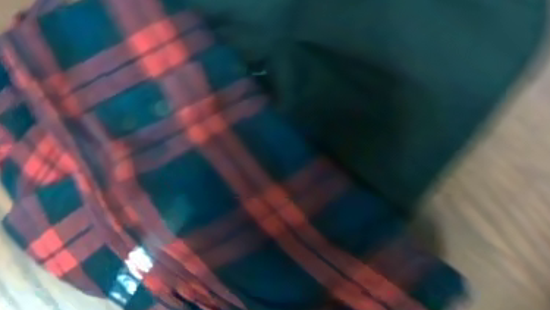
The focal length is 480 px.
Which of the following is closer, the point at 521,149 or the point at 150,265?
the point at 150,265

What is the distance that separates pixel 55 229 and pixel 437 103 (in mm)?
261

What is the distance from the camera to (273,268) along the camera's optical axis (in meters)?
0.299

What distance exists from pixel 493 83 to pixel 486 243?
0.392 feet

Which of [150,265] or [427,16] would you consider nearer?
[150,265]

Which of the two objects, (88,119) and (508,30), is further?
(508,30)

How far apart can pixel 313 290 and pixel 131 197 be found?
12.6 centimetres

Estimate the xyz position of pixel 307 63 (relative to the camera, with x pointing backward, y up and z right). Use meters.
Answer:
(-0.336, 0.062, 0.020)

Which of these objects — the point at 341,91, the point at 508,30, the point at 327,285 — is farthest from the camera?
the point at 508,30

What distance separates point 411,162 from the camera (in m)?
0.344

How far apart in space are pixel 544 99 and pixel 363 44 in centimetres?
19.0

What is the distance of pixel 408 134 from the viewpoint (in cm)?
34.1

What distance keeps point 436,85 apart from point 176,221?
19.4cm

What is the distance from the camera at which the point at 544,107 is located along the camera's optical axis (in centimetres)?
42.9

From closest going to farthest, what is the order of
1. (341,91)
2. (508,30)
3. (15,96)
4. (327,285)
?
(15,96)
(327,285)
(341,91)
(508,30)

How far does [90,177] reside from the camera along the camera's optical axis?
0.270m

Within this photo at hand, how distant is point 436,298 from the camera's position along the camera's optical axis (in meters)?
0.276

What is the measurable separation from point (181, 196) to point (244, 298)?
0.244 ft

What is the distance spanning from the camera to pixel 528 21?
1.318 ft

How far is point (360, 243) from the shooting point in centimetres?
31.2

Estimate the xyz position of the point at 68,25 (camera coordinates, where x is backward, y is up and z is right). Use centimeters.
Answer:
(-28.7, 8.1, -13.0)

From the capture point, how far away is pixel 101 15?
0.961ft

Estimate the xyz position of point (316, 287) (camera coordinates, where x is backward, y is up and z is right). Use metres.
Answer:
(-0.299, -0.082, 0.024)
